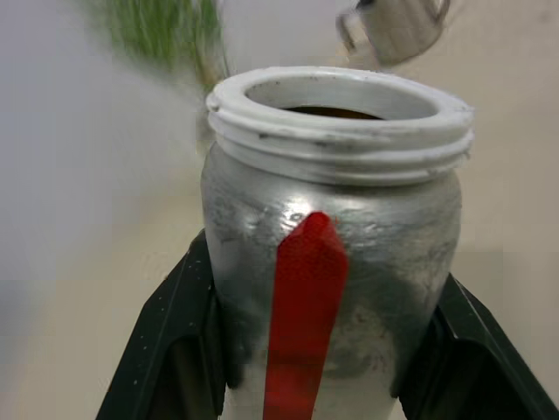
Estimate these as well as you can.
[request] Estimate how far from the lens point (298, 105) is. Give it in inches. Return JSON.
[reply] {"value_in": 2.9}
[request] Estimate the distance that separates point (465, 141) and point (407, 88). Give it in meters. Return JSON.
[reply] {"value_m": 0.016}
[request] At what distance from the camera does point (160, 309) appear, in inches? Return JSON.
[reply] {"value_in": 2.5}
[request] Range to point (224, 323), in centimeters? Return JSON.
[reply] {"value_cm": 6.6}
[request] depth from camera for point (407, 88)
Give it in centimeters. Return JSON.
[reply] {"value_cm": 6.7}
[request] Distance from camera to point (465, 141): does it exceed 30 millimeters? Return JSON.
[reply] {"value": true}
